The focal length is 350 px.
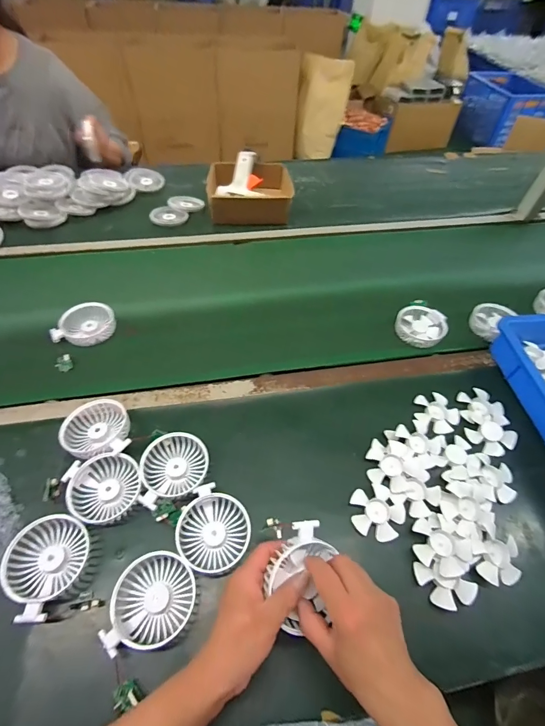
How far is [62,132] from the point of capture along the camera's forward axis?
101.2 cm

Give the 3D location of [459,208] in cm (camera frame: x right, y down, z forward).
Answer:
(52.1, -43.1, 98.7)

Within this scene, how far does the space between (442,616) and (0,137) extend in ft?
4.861

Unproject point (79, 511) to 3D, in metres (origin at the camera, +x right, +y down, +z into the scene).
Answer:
(-0.252, 0.193, 0.460)

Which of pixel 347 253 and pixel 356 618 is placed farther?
pixel 347 253

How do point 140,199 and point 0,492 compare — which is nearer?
point 0,492

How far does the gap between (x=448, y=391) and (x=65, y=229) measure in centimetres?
94.0

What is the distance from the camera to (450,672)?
1.290 ft

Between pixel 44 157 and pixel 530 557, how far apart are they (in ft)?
4.696

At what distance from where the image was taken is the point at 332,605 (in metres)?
0.328

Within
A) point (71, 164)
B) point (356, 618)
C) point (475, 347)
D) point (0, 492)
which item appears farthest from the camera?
point (71, 164)

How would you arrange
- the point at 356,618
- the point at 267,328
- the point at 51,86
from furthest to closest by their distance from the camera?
1. the point at 51,86
2. the point at 267,328
3. the point at 356,618

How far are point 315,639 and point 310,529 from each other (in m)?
0.095

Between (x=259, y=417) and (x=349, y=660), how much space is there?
1.090ft

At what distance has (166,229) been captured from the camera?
914mm

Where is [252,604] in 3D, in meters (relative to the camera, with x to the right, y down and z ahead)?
(-0.019, 0.228, 0.333)

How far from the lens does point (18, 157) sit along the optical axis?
3.315 ft

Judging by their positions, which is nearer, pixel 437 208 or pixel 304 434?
pixel 304 434

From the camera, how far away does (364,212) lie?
1.012 metres

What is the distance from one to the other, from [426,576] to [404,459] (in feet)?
0.480

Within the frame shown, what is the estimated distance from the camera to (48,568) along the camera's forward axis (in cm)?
41.9

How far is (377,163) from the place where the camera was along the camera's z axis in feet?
3.657

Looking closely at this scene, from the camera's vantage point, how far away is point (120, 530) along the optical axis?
46.5 centimetres
